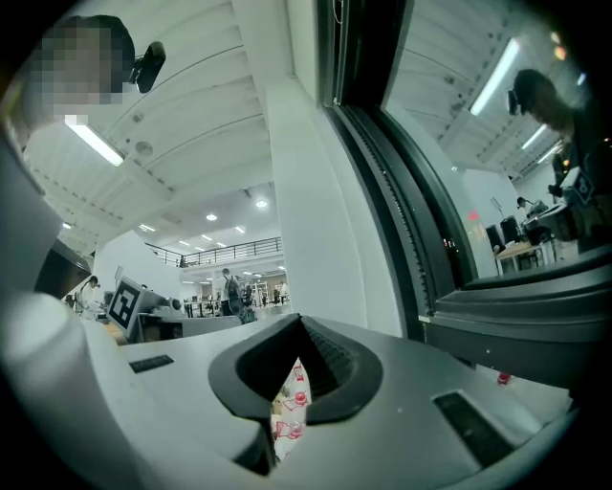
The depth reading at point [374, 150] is 33.8 cm.
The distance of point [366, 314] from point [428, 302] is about 13.9 cm.
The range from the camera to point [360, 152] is 38.1 cm.
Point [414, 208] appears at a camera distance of 27.7 cm.
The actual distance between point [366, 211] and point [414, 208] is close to 12.0 cm.
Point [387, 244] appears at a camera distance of 31.4 cm.
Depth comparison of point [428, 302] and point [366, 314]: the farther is point [366, 314].
